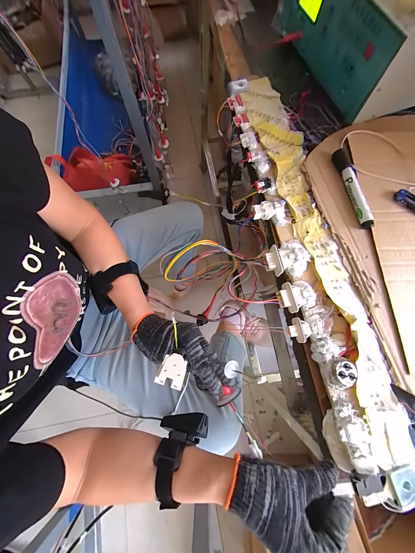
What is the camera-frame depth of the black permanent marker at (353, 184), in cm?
33.0
